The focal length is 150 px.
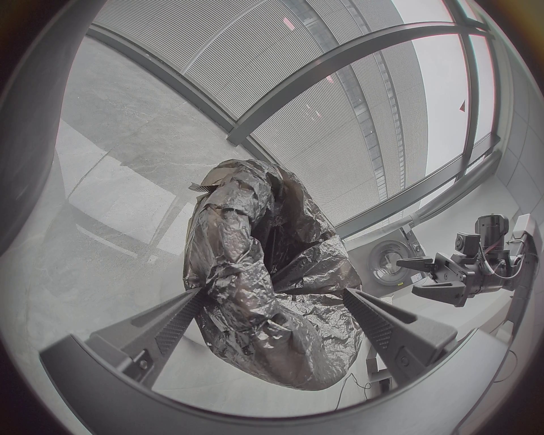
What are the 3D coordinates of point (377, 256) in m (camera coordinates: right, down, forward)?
(1.079, 0.393, 1.291)

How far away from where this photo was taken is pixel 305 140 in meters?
0.806

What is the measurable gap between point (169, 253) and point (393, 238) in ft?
5.876

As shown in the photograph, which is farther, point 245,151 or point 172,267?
point 245,151

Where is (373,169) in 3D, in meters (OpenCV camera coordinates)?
(0.813, -0.396, 1.009)

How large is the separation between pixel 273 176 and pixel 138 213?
27.4cm

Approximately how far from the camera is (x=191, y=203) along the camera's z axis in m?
0.337

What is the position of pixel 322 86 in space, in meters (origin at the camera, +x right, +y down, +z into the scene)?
(0.250, -0.657, 0.556)

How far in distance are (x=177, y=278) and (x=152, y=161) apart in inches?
11.15

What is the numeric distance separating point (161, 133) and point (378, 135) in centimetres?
117.5

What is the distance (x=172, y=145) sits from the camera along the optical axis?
14.01 inches

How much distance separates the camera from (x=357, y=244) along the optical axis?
5.364ft

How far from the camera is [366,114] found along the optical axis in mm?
666

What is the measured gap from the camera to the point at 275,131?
29.50 inches

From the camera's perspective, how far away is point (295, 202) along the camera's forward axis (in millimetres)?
182

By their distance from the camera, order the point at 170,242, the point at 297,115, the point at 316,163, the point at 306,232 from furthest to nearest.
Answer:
1. the point at 316,163
2. the point at 297,115
3. the point at 170,242
4. the point at 306,232

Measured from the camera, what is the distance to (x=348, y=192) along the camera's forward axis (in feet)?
3.928

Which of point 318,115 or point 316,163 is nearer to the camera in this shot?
point 318,115

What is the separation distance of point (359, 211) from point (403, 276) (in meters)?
0.813

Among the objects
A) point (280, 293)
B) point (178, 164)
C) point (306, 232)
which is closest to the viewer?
point (280, 293)

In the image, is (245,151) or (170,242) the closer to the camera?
(170,242)

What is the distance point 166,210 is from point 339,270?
346 mm

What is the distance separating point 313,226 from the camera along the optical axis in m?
0.213
